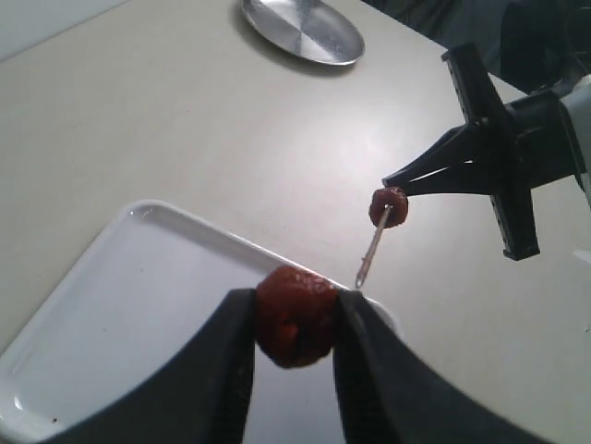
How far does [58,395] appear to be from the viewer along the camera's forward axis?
279mm

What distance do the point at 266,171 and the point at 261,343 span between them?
365mm

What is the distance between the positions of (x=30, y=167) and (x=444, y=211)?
1.400 feet

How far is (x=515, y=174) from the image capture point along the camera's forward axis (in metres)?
0.295

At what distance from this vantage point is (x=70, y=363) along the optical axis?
0.293 meters

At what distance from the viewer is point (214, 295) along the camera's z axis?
1.178 feet

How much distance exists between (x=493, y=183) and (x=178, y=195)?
0.855ft

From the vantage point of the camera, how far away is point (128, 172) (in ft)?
1.343

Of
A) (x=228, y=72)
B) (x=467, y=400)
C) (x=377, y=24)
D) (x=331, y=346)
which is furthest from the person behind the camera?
(x=377, y=24)

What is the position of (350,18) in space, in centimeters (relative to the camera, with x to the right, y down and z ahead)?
(9.7, -31.5, 78.7)

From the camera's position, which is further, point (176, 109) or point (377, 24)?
point (377, 24)

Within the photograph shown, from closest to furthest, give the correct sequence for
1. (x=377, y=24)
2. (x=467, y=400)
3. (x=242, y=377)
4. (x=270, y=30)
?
(x=467, y=400), (x=242, y=377), (x=270, y=30), (x=377, y=24)

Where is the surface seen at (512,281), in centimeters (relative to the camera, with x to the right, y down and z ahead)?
(23.8, 8.7, 49.9)

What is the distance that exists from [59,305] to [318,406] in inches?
7.63

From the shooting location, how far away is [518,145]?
0.957ft

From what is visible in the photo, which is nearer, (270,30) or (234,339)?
(234,339)

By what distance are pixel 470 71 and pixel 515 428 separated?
26.5cm

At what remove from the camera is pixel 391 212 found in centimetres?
28.4

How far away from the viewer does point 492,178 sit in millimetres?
301

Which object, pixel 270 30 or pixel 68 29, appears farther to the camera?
pixel 270 30

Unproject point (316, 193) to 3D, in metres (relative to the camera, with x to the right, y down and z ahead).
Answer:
(0.023, -0.008, 0.478)

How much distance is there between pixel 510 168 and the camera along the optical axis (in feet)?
0.967

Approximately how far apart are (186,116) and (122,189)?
12.4 centimetres
